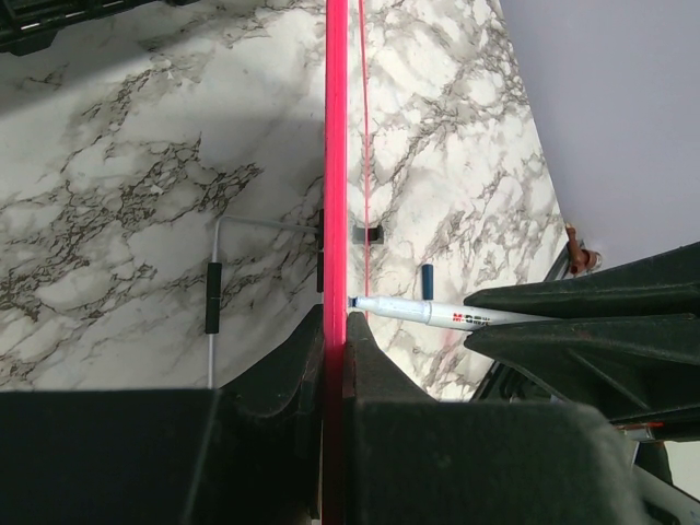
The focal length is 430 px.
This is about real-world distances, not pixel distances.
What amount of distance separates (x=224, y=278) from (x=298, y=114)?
0.166m

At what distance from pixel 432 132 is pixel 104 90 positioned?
367mm

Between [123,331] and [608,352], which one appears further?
[123,331]

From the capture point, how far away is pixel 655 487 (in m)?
0.978

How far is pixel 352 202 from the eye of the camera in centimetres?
42.8

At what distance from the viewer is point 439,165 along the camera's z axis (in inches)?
21.15

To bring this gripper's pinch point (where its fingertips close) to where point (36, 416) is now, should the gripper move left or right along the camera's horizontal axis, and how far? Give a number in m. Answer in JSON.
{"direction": "left", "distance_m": 0.018}

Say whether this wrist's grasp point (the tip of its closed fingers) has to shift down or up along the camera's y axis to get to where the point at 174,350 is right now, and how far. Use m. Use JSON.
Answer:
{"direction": "down", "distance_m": 0.040}

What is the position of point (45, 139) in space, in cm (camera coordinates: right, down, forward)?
(-18.7, -7.8, 25.8)

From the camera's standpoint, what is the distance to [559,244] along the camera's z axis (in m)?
0.789

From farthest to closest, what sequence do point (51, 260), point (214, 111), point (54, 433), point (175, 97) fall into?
point (214, 111) > point (175, 97) > point (51, 260) > point (54, 433)

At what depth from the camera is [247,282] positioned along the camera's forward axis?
34.8cm

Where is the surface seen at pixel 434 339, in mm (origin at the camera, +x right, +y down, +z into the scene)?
(98, 86, 514)

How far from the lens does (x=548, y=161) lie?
789 mm

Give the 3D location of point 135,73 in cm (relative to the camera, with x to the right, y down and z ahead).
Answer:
(-15.2, -13.5, 29.5)

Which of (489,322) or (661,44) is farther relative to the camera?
(661,44)

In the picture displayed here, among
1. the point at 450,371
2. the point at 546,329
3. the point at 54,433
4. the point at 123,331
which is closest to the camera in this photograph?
the point at 54,433

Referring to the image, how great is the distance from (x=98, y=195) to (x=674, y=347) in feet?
1.030

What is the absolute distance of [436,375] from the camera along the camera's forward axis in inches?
20.22

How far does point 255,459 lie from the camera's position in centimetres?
4.8

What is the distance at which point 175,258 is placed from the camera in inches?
12.16

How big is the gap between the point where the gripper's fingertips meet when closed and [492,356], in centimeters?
7.1

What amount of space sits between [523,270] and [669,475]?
2.504 feet

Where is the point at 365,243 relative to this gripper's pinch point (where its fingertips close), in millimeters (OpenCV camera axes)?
(19, -43, 286)

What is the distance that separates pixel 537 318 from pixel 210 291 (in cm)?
23.8

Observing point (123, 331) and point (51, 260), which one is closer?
point (51, 260)

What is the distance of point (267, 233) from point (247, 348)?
96mm
